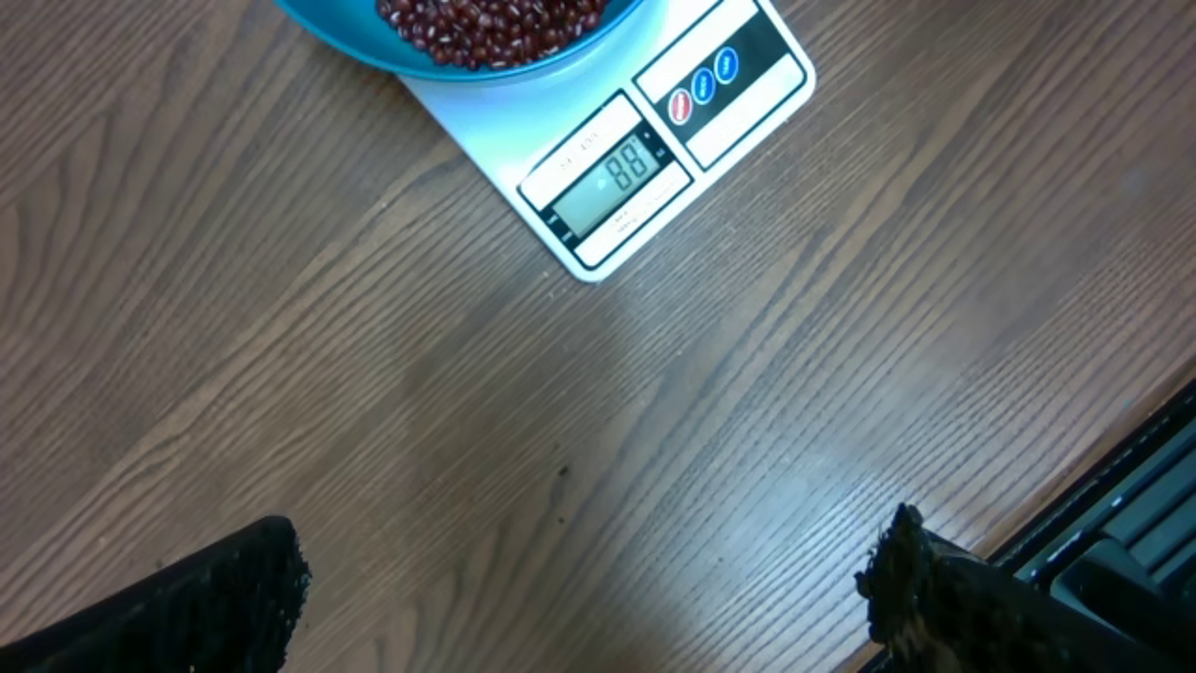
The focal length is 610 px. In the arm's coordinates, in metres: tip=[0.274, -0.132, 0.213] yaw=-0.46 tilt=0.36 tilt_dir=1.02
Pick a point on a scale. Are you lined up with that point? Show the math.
Scale: pixel (608, 133)
Spot straight below the gripper: (583, 361)
Error right in the image ≈ 0.011 m
Error up in the image ≈ 0.110 m
Image right, in the arm's axes = (cos(yaw), sin(yaw)) = (cos(-0.46), sin(-0.46)) = (0.896, -0.444)
Image up, in the arm's axes = (-sin(yaw), cos(yaw)) = (0.444, 0.896)
Move = error right × image right + error up × image up = 0.011 × (0.896, -0.444) + 0.110 × (0.444, 0.896) = (0.059, 0.094) m
New position = tip + move = (0.274, -0.132) + (0.059, 0.094) = (0.333, -0.038) m
Length of the move = √(0.059² + 0.094²) = 0.111 m
Lined up (within 0.02 m)? 0.111 ≥ 0.02, so no
